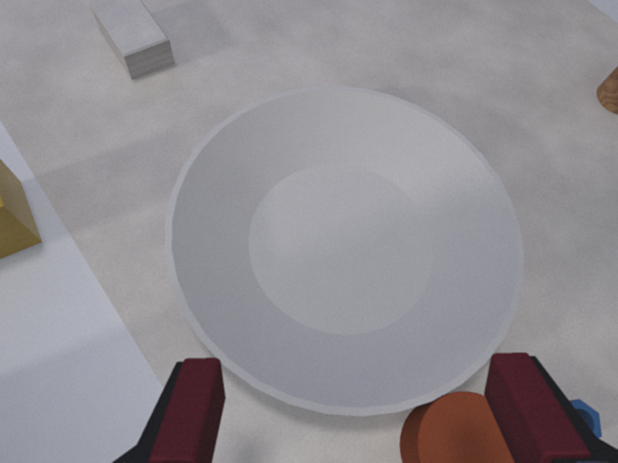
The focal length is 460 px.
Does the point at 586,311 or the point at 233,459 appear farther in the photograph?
the point at 586,311

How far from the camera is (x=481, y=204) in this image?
0.226m

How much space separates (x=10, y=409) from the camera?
0.612 feet

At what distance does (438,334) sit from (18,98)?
24.8cm

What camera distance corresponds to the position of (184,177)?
210 mm

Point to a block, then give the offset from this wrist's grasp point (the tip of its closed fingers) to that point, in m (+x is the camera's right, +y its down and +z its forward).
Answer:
(133,35), offset (-0.107, -0.144, 0.130)

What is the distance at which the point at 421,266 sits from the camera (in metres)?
0.224

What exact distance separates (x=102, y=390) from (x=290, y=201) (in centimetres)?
11.9

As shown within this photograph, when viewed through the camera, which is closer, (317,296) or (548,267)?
(317,296)

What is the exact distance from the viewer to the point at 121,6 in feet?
0.853

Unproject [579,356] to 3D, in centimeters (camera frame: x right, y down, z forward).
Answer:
(12.6, 5.8, 21.6)

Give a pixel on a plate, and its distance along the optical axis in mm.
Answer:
(344, 250), 224 mm

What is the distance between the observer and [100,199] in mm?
229

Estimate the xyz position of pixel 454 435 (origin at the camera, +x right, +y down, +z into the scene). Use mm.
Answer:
(54, 76, 172)

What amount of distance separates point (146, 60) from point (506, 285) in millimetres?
219

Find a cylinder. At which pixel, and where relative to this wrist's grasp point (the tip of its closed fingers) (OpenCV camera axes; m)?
(453, 432), offset (0.042, 0.037, 0.051)

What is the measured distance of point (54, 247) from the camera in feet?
0.712

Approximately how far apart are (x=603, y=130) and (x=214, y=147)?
0.230m

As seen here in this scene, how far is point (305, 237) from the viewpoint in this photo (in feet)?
0.740

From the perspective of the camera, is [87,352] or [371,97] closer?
[87,352]
